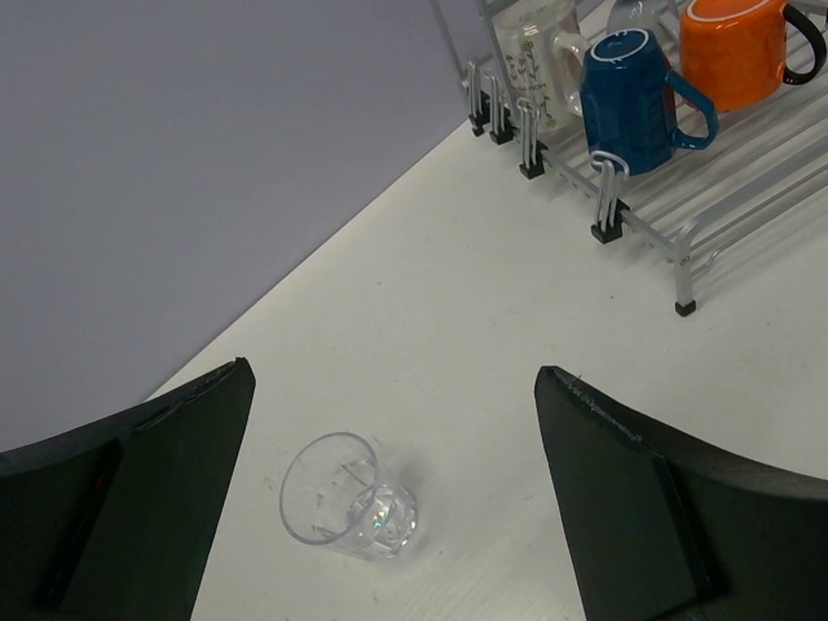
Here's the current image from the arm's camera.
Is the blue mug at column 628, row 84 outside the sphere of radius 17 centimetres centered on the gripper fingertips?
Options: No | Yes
Yes
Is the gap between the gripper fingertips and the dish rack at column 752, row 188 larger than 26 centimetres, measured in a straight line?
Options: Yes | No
Yes
